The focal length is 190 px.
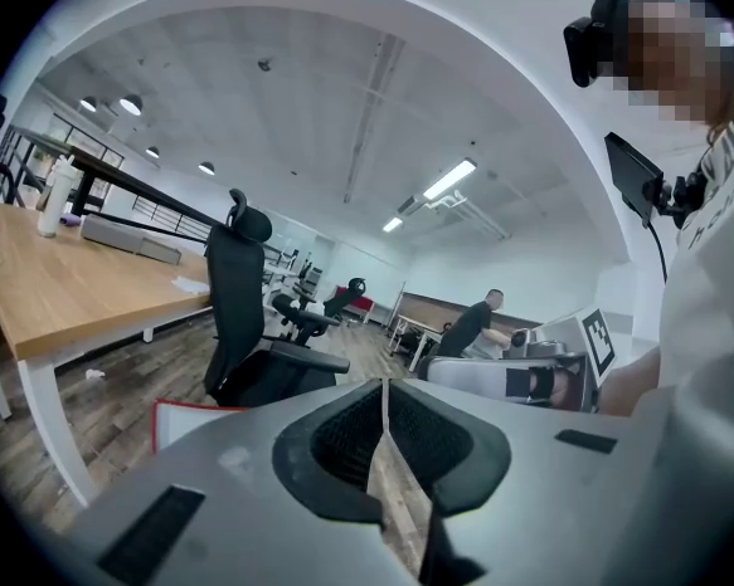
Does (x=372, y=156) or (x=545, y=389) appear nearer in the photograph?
(x=545, y=389)

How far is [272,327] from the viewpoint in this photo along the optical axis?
94.65 inches

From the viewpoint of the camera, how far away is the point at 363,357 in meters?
2.808

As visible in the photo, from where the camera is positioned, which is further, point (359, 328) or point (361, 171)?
point (359, 328)

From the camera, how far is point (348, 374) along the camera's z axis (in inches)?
82.67

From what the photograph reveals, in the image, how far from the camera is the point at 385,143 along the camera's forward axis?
273.8cm

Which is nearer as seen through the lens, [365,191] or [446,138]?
[446,138]

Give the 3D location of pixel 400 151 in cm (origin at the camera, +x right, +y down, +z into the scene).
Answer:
(55.1, -244.3, 278.1)

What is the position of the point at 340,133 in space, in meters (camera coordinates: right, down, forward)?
(-0.543, -2.952, 2.912)

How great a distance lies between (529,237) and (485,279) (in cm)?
101.2

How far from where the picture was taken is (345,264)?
5.717 m

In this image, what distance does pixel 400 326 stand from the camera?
12.936ft

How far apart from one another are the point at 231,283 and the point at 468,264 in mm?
3808

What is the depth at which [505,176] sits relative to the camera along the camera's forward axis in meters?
2.070

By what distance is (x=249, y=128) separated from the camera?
10.701 feet

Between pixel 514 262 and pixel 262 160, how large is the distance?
6.747 meters

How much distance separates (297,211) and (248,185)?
1664 mm
